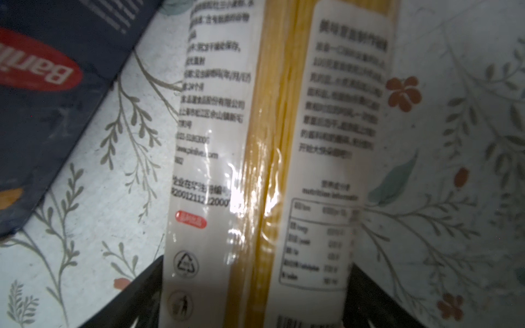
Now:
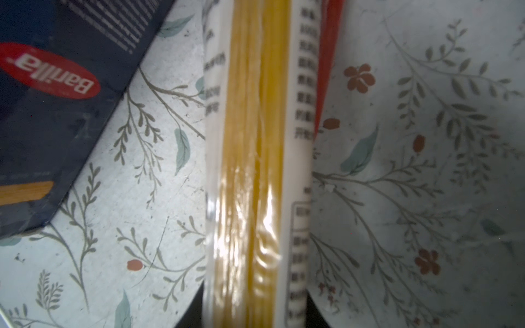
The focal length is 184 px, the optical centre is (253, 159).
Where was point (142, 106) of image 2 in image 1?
[136, 100]
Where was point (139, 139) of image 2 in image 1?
[131, 140]
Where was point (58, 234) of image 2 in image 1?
[32, 242]
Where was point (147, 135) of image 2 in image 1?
[141, 137]
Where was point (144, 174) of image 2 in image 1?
[136, 182]
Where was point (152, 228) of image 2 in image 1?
[145, 245]
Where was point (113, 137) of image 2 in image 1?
[99, 135]
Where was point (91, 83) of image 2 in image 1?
[69, 70]
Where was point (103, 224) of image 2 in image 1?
[86, 236]
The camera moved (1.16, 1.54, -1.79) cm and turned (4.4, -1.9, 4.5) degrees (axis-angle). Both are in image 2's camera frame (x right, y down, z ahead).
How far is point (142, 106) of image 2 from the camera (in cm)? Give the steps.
Match in image 1: (136, 100)
Lens distortion: small
Without the rotation = (136, 100) rotated by (-4.4, 1.9, -4.5) degrees = (143, 125)
Parallax in y = 125 − 106 = 19 px
Pixels from centre = 125 − 159 = -34 px
Depth = (focal length × move down − pixels from centre × move ahead) ÷ parallax = (184 × 1.54 − (-34) × (-1.79)) ÷ 19 = (283.36 − 60.86) ÷ 19 = 222.5 ÷ 19 = 11.7 cm
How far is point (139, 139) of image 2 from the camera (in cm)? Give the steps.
Match in image 1: (131, 140)
Lens distortion: small
Without the rotation = (131, 140) rotated by (-4.4, 1.9, -4.5) degrees = (139, 164)
Parallax in y = 164 − 139 = 25 px
Pixels from centre = 164 − 159 = 5 px
Depth = (focal length × move down − pixels from centre × move ahead) ÷ parallax = (184 × 1.54 − 5 × (-1.79)) ÷ 25 = (283.36 − (-8.95)) ÷ 25 = 292.31 ÷ 25 = 11.7 cm
